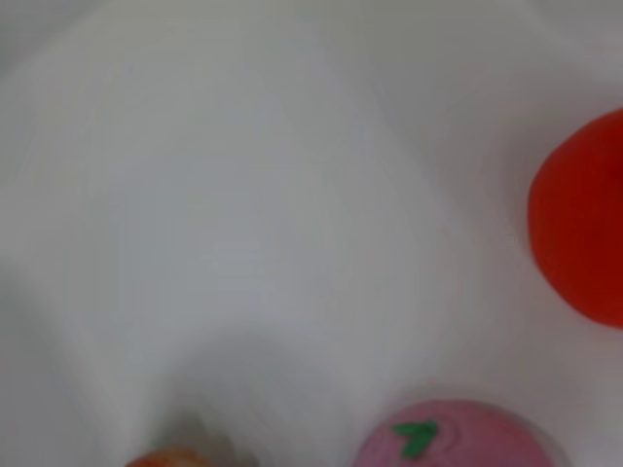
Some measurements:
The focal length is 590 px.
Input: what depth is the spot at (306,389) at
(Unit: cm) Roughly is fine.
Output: 22 centimeters
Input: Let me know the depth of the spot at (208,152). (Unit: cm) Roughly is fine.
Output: 27 centimeters
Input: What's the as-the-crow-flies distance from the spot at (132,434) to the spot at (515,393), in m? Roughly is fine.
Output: 0.14 meters
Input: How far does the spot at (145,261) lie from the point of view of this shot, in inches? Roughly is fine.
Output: 10 inches
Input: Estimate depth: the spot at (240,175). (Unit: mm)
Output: 258 millimeters
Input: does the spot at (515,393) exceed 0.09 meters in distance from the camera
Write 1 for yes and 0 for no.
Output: 1
